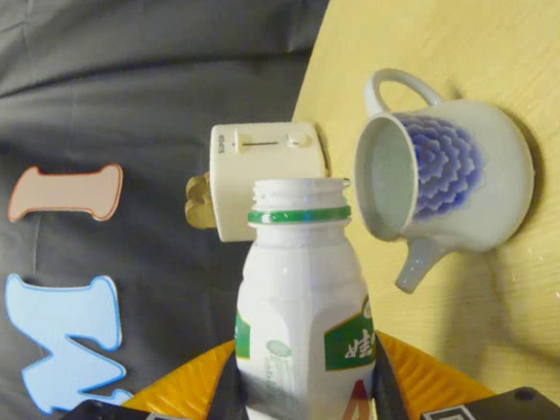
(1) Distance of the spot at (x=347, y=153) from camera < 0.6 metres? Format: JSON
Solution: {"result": true}
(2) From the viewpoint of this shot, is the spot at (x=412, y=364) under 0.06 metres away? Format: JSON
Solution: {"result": false}
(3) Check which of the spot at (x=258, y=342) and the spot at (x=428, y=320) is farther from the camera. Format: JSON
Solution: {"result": "spot at (x=428, y=320)"}
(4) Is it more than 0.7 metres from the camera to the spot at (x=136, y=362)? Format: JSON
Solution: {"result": false}
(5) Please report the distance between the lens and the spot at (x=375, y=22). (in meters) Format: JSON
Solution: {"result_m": 0.270}
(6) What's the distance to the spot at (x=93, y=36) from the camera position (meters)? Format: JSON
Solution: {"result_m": 0.566}
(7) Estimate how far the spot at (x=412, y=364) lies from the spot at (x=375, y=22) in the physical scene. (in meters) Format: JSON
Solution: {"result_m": 0.355}
